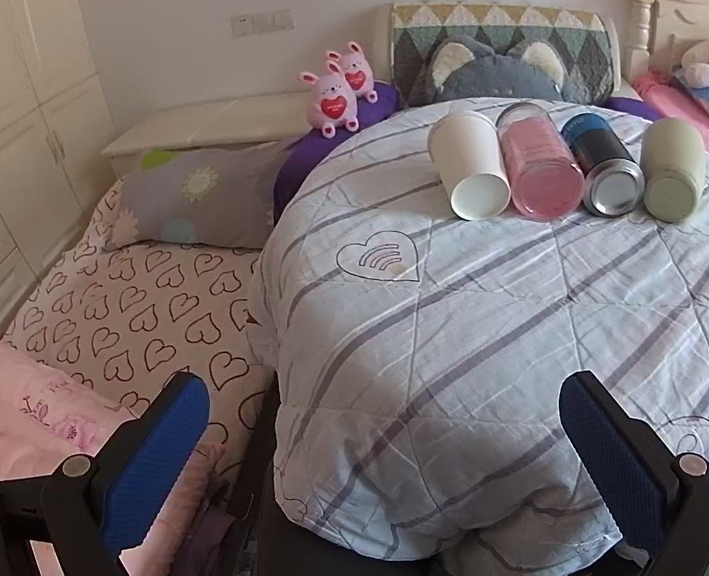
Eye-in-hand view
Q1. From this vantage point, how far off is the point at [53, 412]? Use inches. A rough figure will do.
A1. Around 21 inches

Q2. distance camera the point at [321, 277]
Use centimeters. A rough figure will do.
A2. Around 33 centimeters

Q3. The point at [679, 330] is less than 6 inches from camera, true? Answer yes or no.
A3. No

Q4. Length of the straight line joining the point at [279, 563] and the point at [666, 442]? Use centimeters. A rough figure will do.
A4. Around 34 centimeters

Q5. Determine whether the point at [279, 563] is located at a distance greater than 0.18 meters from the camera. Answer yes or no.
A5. Yes

